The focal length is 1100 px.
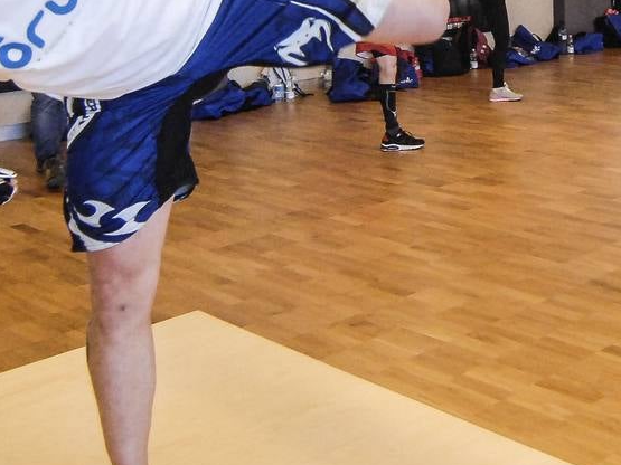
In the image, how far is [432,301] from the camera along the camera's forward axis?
433cm

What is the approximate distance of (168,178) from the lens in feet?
8.12

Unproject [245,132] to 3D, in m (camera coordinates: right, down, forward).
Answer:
(-0.46, -0.75, 8.39)

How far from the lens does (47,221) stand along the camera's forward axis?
608cm

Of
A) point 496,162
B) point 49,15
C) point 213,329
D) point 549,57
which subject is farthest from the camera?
point 549,57

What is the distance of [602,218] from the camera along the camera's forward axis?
17.2 feet

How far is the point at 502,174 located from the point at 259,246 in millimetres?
1739

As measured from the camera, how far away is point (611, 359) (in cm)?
360

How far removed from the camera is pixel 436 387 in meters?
3.52

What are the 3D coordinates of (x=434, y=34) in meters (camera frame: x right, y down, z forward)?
(0.28, -0.44, 2.44)

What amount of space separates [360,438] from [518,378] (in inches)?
29.3

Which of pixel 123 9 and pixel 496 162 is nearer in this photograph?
pixel 123 9

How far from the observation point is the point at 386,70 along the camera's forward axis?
7.00 meters

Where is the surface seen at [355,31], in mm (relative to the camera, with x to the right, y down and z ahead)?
(98, -437, 2397)

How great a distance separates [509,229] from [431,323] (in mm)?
1275

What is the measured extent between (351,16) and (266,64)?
21cm

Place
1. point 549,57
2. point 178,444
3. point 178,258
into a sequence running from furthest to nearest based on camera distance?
1. point 549,57
2. point 178,258
3. point 178,444

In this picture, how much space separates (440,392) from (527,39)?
8512mm

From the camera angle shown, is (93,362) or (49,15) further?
(93,362)

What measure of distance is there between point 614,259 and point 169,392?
2094mm

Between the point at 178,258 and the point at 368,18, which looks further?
the point at 178,258

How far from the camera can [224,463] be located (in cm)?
294

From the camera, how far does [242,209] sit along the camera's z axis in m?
6.01
